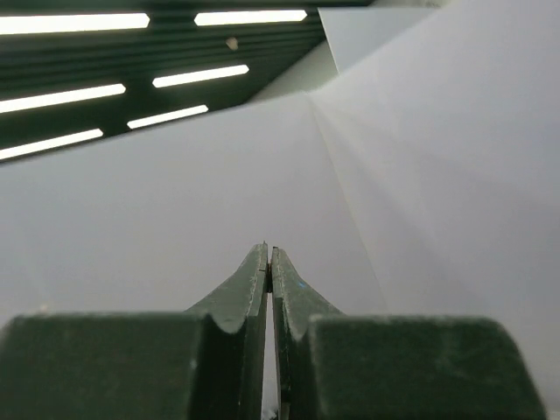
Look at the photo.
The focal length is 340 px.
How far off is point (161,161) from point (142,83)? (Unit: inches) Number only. 111.1
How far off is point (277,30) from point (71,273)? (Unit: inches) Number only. 138.2
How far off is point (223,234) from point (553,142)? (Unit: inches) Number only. 28.1
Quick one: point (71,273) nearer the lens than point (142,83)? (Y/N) Y.
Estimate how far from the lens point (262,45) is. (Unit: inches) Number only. 144.2
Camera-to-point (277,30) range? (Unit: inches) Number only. 138.3
